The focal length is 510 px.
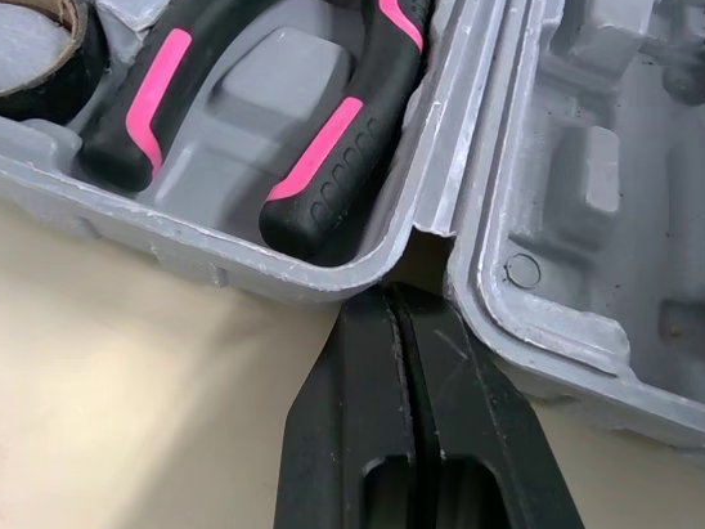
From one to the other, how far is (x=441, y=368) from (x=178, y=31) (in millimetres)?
84

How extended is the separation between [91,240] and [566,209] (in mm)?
96

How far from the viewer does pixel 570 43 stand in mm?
125

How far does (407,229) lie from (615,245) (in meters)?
0.053

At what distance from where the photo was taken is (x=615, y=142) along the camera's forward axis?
0.111m

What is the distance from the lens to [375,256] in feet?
0.265

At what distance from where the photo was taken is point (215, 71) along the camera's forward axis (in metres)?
0.110

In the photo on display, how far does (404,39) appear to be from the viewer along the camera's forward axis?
0.353 ft

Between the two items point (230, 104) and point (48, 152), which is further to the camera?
point (230, 104)

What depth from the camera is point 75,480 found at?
0.276 feet

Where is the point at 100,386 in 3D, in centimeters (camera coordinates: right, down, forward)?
(-4.6, 2.2, 9.1)

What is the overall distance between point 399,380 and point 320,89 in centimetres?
7.0

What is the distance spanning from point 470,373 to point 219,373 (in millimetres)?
49

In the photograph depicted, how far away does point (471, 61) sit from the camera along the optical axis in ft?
0.344

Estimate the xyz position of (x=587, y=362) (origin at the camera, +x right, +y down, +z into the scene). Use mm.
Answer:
(34, 14, 75)

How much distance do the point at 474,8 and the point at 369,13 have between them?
2.4 centimetres

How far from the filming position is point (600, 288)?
4.06 inches

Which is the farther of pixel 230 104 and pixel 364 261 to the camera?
pixel 230 104

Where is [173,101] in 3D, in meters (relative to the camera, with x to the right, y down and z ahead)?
(-0.035, -0.032, 0.096)

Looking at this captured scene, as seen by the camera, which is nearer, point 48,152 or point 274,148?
point 48,152

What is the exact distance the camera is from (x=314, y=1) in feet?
0.408
